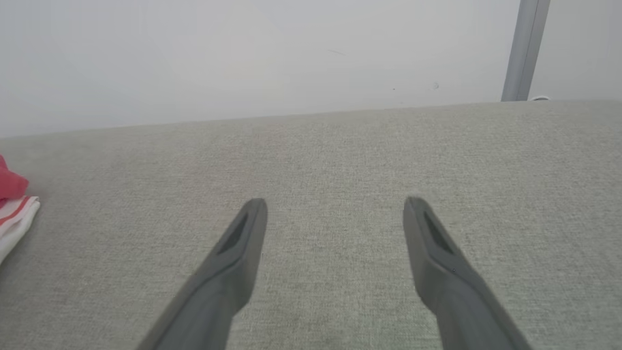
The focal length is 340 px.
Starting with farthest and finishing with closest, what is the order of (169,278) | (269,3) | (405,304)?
(269,3), (169,278), (405,304)

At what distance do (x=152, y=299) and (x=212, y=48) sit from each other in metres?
0.40

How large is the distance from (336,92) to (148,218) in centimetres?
35.9

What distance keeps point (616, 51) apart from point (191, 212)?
0.66 meters

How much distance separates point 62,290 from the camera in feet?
0.69

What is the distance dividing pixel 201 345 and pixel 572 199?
0.800ft

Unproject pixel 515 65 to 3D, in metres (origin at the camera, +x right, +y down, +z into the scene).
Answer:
(0.318, -0.170, 0.498)

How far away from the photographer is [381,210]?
22.6cm

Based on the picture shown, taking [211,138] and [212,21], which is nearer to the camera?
[211,138]

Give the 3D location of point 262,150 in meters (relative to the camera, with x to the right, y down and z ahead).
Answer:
(-0.043, -0.022, 0.307)

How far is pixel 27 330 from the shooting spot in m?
0.19

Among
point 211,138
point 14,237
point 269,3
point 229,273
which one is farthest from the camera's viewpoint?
point 269,3

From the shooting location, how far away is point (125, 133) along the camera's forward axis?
0.39m

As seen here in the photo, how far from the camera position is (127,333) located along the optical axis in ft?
0.60

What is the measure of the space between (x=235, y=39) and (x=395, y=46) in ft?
0.78

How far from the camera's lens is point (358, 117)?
1.120 ft

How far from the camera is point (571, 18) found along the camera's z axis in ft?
1.53

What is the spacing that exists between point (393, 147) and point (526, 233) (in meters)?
0.12

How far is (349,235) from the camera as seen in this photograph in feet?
0.70

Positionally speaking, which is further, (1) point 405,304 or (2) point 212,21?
(2) point 212,21

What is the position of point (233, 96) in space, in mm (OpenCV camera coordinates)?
(-125, -127, 545)

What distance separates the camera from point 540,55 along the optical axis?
19.72 inches

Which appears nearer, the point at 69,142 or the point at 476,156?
the point at 476,156
